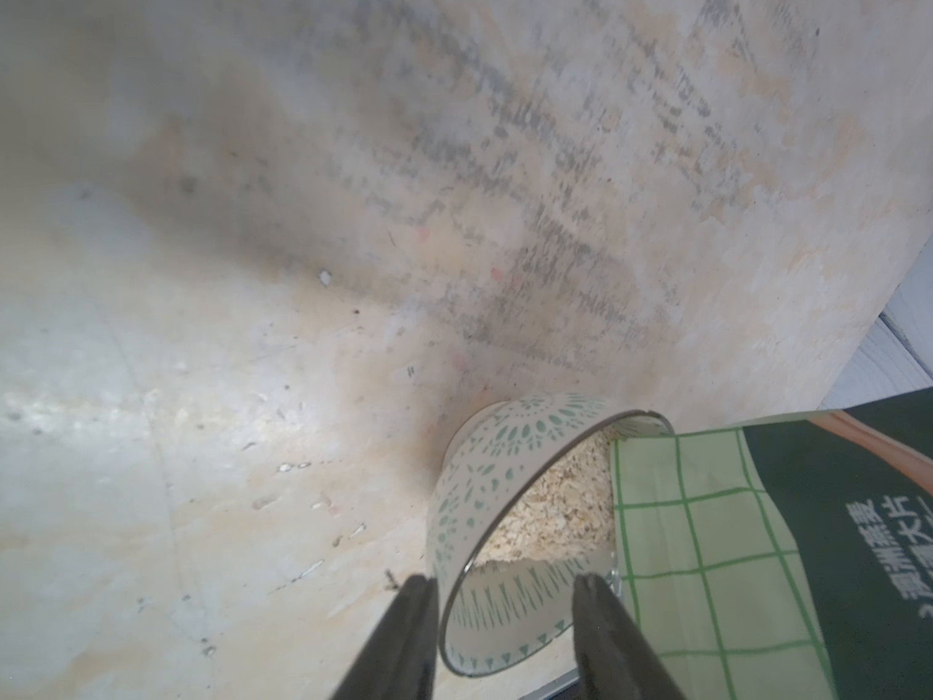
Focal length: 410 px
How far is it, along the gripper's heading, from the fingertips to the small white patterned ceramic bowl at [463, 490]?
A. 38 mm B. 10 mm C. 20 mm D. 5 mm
A.
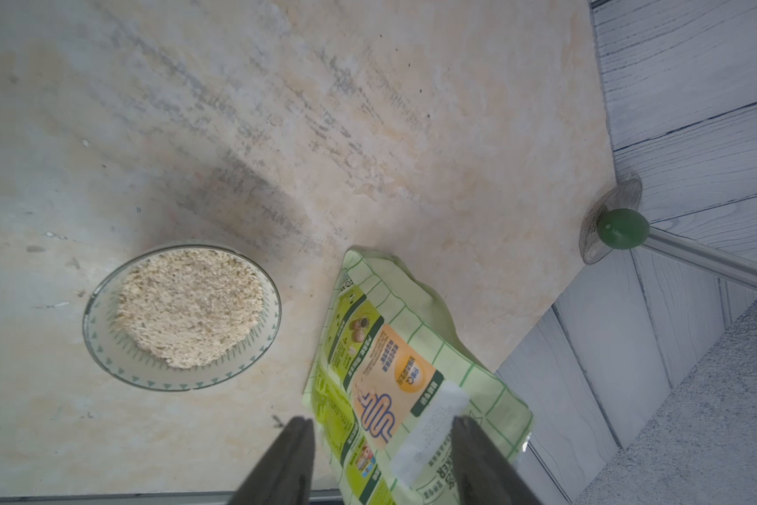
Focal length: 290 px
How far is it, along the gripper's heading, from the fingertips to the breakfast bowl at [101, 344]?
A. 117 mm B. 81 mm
B.
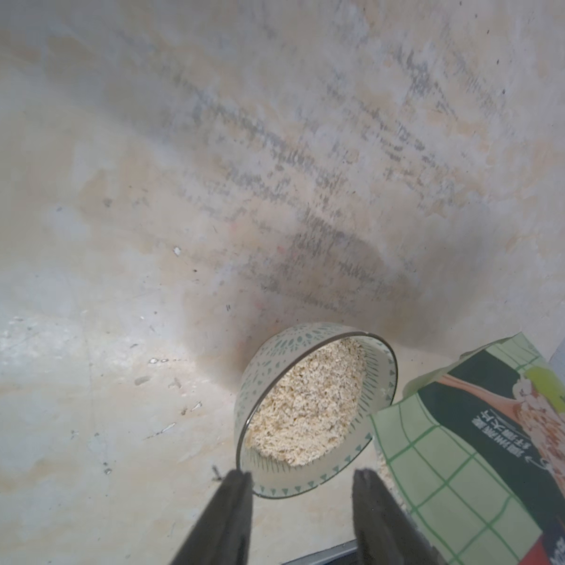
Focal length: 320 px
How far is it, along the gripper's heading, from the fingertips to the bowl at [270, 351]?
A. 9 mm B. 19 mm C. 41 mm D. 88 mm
D.
